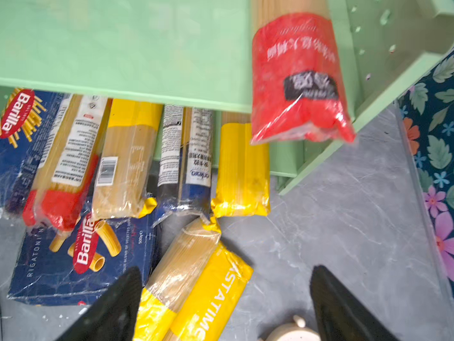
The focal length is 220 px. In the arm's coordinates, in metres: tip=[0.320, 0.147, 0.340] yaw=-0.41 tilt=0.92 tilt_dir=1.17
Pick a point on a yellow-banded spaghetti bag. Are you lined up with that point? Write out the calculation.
Yellow-banded spaghetti bag: at (198, 325)
Going straight down, the gripper lands at: (223, 267)
Offset right in the image ≈ -0.039 m
Offset up in the image ≈ -0.076 m
Image right, in the arm's axes = (cos(yaw), sin(yaw)) = (cos(-0.41), sin(-0.41)) = (0.917, -0.399)
Image up, in the arm's axes = (-sin(yaw), cos(yaw)) = (0.399, 0.917)
Move = offset right × image right + offset up × image up = -0.039 × (0.917, -0.399) + (-0.076) × (0.399, 0.917) = (-0.066, -0.054) m
New position = tip + move = (0.320, 0.147) + (-0.066, -0.054) = (0.254, 0.093) m
Length of the move = √((-0.066)² + (-0.054)²) = 0.085 m
Lined up (within 0.02 m)? 0.085 ≥ 0.02, so no
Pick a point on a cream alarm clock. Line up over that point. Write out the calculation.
Cream alarm clock: at (292, 338)
Going straight down, the gripper lands at: (223, 267)
Offset right in the image ≈ 0.104 m
Offset up in the image ≈ -0.092 m
Image right, in the arm's axes = (cos(yaw), sin(yaw)) = (cos(-0.41), sin(-0.41)) = (0.917, -0.399)
Image up, in the arm's axes = (-sin(yaw), cos(yaw)) = (0.399, 0.917)
Move = offset right × image right + offset up × image up = 0.104 × (0.917, -0.399) + (-0.092) × (0.399, 0.917) = (0.059, -0.126) m
New position = tip + move = (0.320, 0.147) + (0.059, -0.126) = (0.379, 0.021) m
Length of the move = √(0.059² + (-0.126)²) = 0.139 m
Lined up before the move (within 0.02 m)? 0.139 ≥ 0.02, so no
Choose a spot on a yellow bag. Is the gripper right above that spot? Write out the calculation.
Yellow bag: at (243, 180)
Going straight down, the gripper lands at: (223, 267)
Offset right in the image ≈ 0.028 m
Offset up in the image ≈ 0.097 m
Image right, in the arm's axes = (cos(yaw), sin(yaw)) = (cos(-0.41), sin(-0.41)) = (0.917, -0.399)
Image up, in the arm's axes = (-sin(yaw), cos(yaw)) = (0.399, 0.917)
Move = offset right × image right + offset up × image up = 0.028 × (0.917, -0.399) + 0.097 × (0.399, 0.917) = (0.064, 0.078) m
New position = tip + move = (0.320, 0.147) + (0.064, 0.078) = (0.384, 0.225) m
Length of the move = √(0.064² + 0.078²) = 0.101 m
Lined up (within 0.02 m)? 0.101 ≥ 0.02, so no
